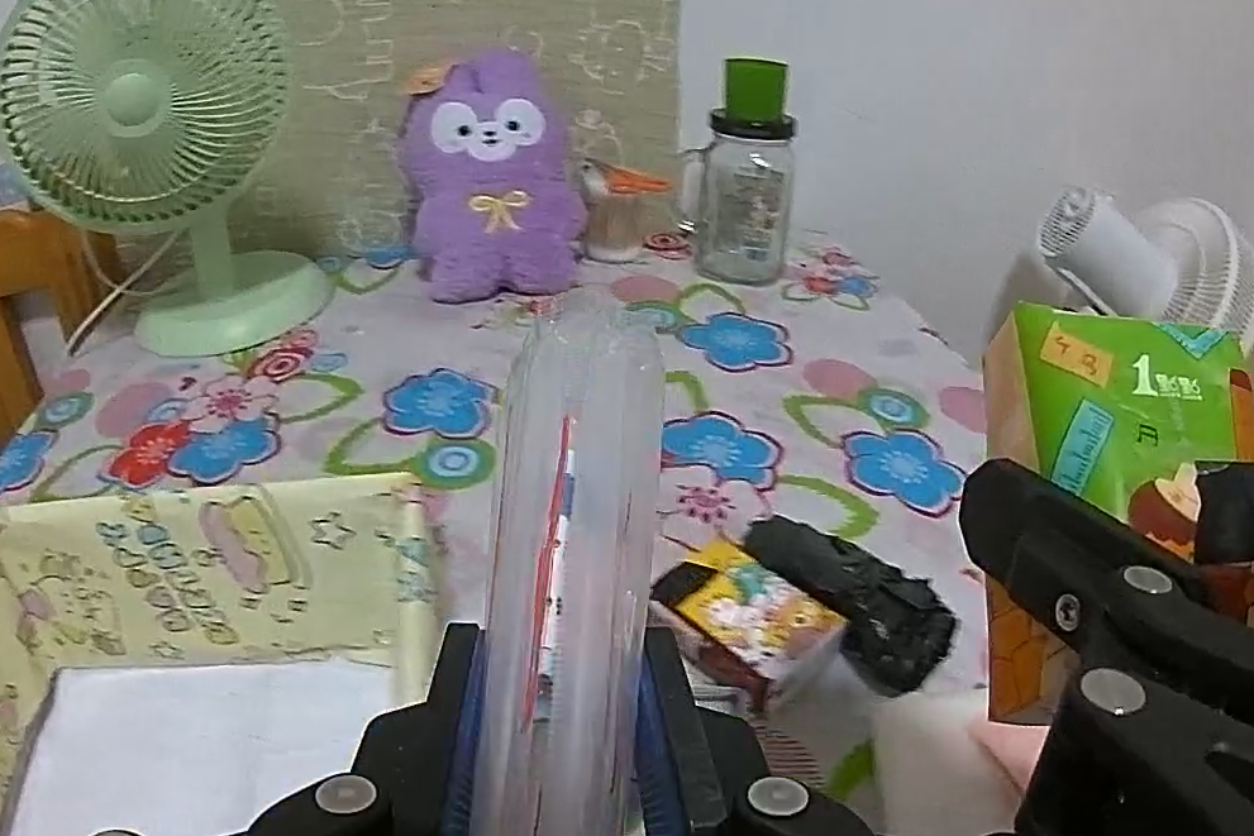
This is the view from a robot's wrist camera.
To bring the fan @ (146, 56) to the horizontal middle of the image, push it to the right.
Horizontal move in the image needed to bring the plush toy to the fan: left.
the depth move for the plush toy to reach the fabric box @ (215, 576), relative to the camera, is closer
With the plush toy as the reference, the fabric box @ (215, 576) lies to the left in the picture.
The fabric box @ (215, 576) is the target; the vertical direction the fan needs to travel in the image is down.
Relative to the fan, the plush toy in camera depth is farther.
